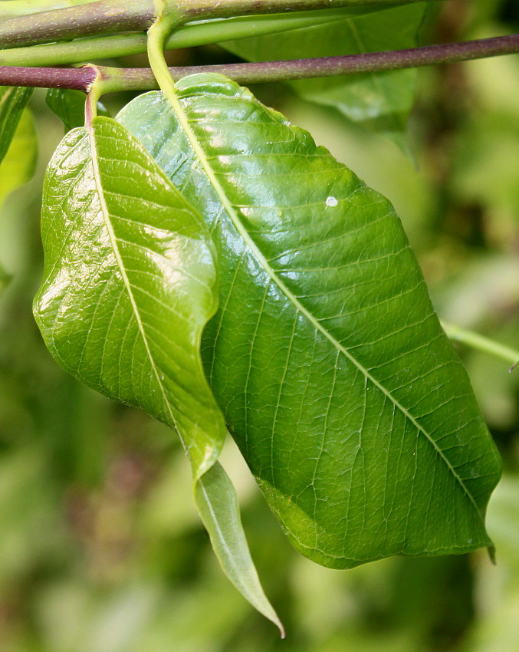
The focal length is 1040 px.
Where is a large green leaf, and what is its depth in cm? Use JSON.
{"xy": [138, 305], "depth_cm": 17.1}
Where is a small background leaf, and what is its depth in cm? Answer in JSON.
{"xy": [356, 89], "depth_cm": 26.2}
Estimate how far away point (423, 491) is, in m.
0.188
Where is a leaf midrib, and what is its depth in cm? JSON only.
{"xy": [287, 291], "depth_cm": 17.5}
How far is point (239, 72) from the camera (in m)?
0.188
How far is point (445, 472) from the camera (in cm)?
19.1
